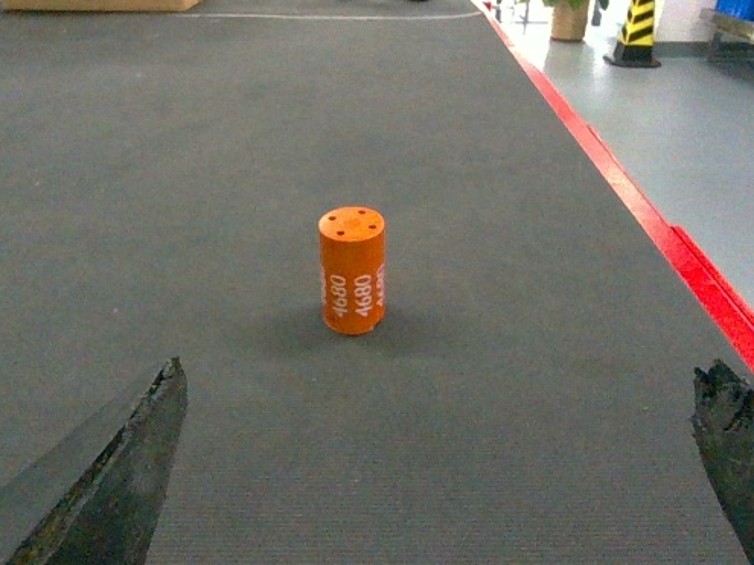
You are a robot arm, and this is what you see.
1. How far is the orange cap laterally from where the fingertips are in meters? Just the number. Positive means right.
-0.031
2. how much further does the gripper need to advance to be level with the orange cap
In meters, please. Just the number.
0.252
